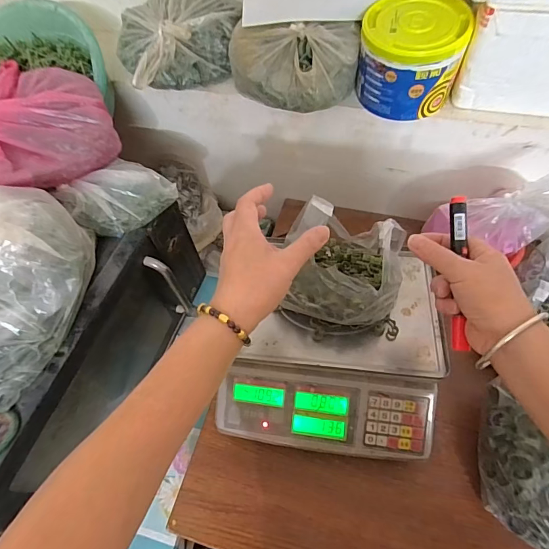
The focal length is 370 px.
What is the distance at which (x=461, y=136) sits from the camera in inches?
21.98

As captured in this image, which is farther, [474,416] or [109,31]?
[109,31]

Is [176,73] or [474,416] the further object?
[176,73]

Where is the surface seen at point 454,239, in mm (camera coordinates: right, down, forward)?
(172, -34, 357)

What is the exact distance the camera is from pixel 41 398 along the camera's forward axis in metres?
0.406

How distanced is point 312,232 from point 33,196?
0.314 metres

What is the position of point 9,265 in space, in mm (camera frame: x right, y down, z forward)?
(-255, -9, 360)

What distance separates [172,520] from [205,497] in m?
0.049

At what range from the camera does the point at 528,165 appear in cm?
58.4

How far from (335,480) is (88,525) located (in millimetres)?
362

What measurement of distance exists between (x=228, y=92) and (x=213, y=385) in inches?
20.22

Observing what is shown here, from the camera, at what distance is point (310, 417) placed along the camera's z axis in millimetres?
482

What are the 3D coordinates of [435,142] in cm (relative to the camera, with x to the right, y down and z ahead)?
(24.9, -20.4, 57.8)

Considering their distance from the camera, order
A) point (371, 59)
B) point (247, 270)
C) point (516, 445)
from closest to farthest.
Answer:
point (247, 270) < point (516, 445) < point (371, 59)

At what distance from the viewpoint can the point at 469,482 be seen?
19.53 inches

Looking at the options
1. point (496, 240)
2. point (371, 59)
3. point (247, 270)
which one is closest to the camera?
point (247, 270)

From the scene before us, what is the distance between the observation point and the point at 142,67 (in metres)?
0.567

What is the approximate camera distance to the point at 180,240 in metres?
0.612

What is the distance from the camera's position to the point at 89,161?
0.500 metres

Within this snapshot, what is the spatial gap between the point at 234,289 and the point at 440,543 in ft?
1.425

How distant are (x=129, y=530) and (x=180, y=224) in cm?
43.9

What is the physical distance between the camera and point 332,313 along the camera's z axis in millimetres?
445
